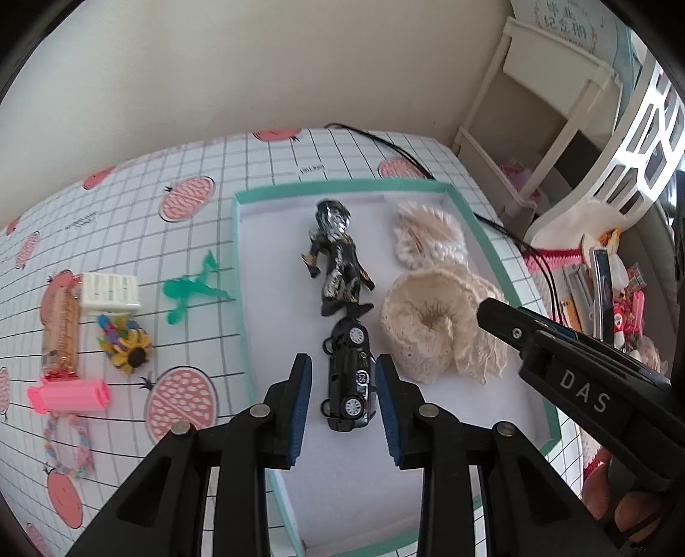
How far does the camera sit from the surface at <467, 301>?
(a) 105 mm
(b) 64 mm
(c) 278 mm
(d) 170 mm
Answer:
d
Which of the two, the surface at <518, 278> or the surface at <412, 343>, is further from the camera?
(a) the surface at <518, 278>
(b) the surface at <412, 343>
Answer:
a
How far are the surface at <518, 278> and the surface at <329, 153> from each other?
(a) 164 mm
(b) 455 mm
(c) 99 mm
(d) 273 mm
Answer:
d
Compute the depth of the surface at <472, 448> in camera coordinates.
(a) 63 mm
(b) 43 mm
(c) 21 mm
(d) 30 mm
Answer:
a
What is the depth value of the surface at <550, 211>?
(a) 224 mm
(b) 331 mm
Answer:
a
